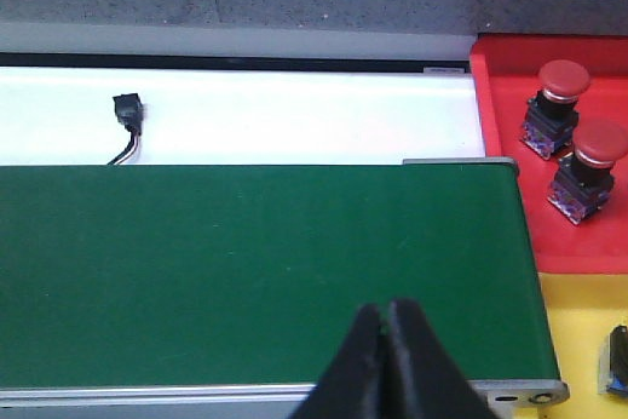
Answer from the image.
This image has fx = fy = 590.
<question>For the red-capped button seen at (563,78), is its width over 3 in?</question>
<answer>no</answer>
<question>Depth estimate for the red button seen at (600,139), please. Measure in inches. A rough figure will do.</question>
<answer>16 in</answer>
